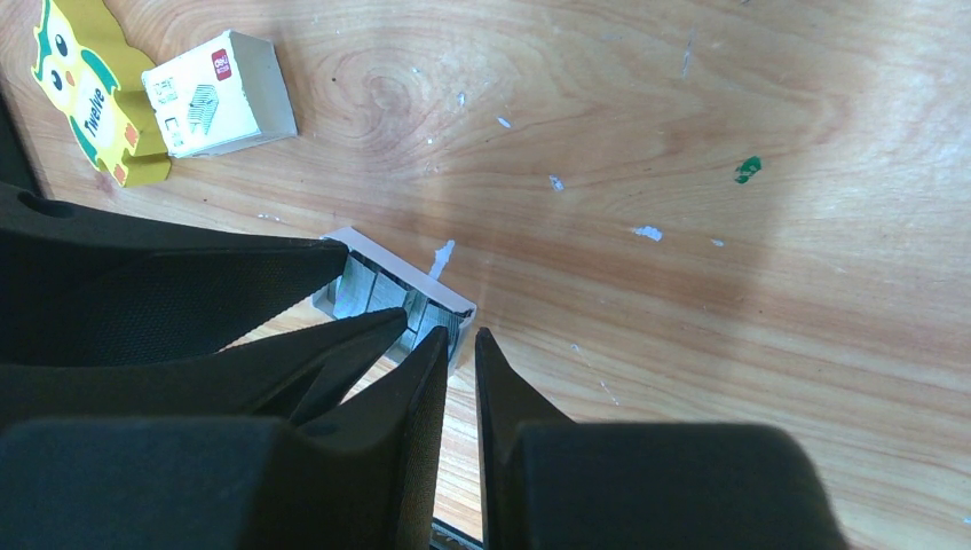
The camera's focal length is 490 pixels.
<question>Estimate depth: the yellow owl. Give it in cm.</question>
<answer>19.3 cm.</answer>
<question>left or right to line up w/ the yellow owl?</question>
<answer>Left.</answer>
